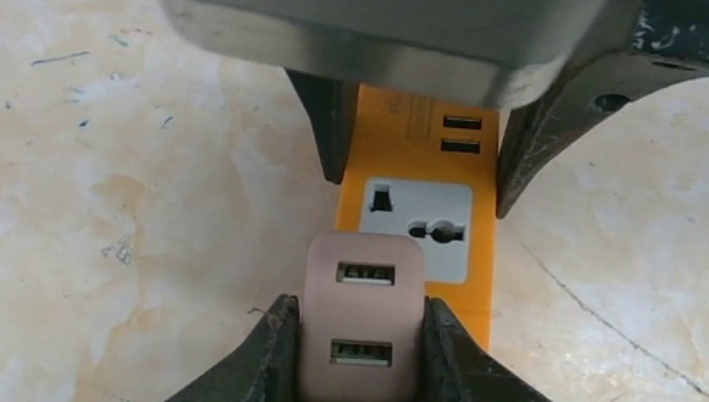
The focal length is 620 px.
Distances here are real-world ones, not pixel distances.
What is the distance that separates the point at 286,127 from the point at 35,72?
113 mm

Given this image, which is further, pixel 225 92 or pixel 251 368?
pixel 225 92

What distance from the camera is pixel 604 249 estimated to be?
21.7cm

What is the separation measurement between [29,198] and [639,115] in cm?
23.7

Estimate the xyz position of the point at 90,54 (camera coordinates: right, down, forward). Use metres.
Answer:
(-0.113, -0.063, 0.271)

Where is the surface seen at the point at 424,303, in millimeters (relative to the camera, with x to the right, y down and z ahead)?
(15, 23, 136)

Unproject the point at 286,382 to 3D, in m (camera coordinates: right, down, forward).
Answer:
(-0.010, 0.027, 0.092)

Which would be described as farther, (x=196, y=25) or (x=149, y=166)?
(x=149, y=166)

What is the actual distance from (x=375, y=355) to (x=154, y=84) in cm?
18.0

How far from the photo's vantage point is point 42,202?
236 millimetres

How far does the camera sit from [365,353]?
0.412 feet

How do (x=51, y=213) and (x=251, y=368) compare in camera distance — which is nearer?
(x=251, y=368)

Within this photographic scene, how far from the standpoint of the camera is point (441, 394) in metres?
0.094

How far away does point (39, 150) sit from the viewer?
0.812 ft

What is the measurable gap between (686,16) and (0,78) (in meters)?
0.264

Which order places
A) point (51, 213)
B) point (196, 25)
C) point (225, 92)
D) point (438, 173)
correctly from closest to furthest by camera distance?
point (196, 25) → point (438, 173) → point (51, 213) → point (225, 92)

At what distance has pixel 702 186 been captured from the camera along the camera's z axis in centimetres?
22.8

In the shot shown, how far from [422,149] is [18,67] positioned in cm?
18.4

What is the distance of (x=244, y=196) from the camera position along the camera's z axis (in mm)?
234

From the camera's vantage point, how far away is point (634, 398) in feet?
0.630

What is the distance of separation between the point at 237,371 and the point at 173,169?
0.516 feet

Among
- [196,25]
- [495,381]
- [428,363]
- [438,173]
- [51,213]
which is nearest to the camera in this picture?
[196,25]

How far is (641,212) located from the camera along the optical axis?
0.224 metres
